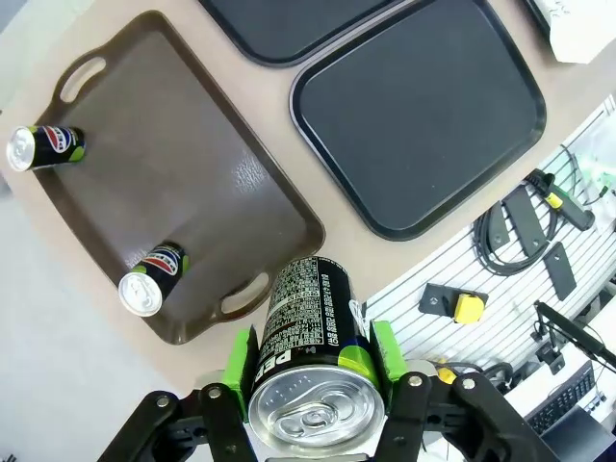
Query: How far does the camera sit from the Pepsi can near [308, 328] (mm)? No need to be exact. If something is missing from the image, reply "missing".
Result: 130 millimetres from the camera.
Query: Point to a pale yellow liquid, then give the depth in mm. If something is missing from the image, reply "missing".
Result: missing
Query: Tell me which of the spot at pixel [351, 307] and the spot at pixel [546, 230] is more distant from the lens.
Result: The spot at pixel [546, 230] is farther.
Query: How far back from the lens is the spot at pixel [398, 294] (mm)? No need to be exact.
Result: It's 667 millimetres away.
